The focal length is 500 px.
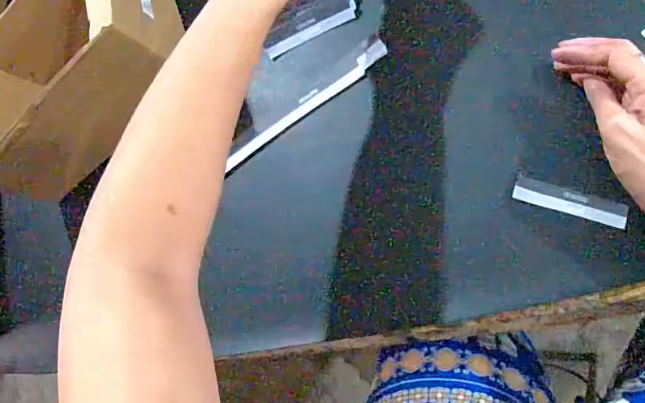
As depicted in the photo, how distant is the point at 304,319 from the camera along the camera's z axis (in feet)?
1.26

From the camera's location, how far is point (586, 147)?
322mm

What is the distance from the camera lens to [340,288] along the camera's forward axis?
375 millimetres

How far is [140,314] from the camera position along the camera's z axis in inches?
8.80

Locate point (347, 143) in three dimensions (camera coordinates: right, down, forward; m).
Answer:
(0.020, -0.047, 0.401)

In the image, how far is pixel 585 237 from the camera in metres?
0.31

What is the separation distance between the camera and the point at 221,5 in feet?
1.00

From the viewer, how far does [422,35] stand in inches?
15.45

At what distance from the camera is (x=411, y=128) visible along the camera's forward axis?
381 millimetres

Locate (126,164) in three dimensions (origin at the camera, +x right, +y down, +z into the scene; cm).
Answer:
(-10.7, -2.3, 25.8)

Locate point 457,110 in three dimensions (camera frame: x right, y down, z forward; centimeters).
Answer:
(10.1, -7.2, 36.9)

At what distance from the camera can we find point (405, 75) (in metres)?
0.39

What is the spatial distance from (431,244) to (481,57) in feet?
0.51
